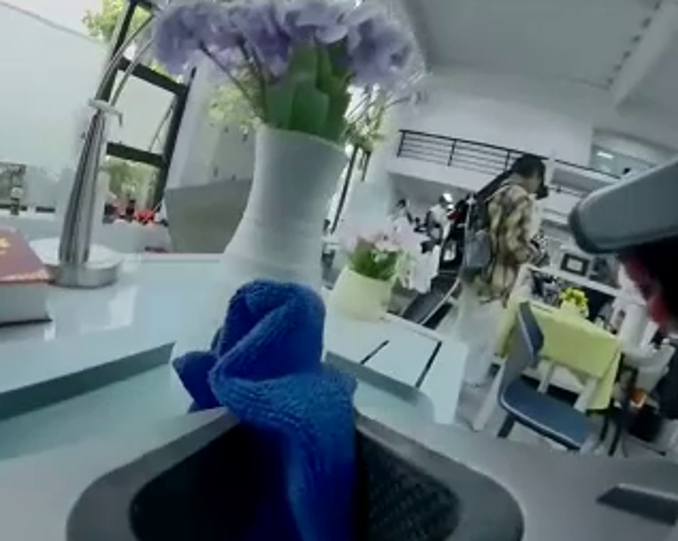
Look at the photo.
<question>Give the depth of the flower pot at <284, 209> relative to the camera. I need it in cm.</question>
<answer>~17.6 cm</answer>
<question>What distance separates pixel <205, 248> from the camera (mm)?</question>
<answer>~2570 mm</answer>
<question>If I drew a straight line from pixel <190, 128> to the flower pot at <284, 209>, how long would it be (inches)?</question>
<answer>~137.5 in</answer>
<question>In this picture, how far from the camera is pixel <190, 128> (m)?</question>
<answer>~2.962 m</answer>
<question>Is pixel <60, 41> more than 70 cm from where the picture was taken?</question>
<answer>Yes</answer>
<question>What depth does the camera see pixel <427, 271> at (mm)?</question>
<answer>~602 mm</answer>
